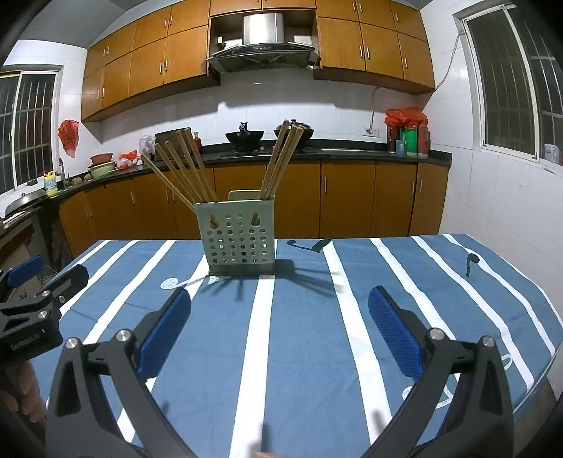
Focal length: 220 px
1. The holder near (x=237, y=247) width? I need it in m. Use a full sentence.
The real width of the holder near (x=237, y=247) is roughly 0.13 metres.
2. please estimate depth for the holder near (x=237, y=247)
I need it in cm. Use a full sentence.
The holder near (x=237, y=247) is at a depth of 37 centimetres.
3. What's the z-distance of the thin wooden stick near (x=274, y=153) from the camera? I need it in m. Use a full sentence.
The thin wooden stick near (x=274, y=153) sits 0.29 metres from the camera.
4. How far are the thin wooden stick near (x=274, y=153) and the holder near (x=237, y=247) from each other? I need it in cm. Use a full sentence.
distance from the thin wooden stick near (x=274, y=153) to the holder near (x=237, y=247) is roughly 17 centimetres
